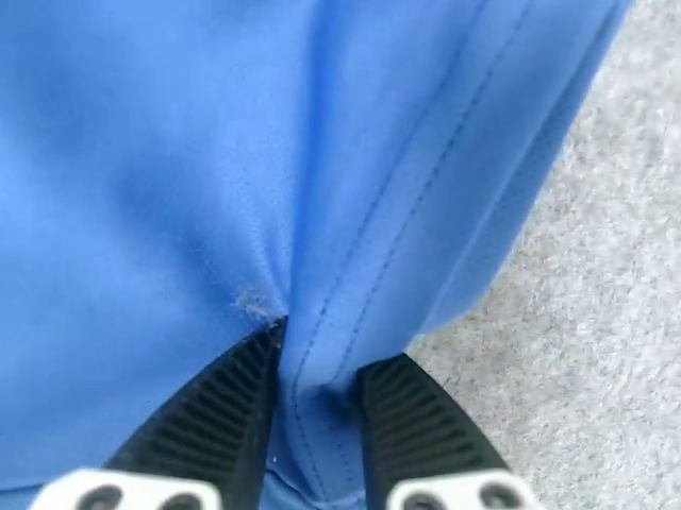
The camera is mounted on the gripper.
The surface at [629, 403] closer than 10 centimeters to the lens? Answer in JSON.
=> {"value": false}
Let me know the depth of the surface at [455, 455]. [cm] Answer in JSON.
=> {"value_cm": 8.5}
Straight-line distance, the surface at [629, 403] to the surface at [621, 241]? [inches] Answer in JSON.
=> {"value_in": 3.3}
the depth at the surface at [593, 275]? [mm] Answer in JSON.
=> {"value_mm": 190}
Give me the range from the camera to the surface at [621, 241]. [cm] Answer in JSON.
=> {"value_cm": 18.9}
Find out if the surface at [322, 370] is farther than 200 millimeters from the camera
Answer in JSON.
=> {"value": false}
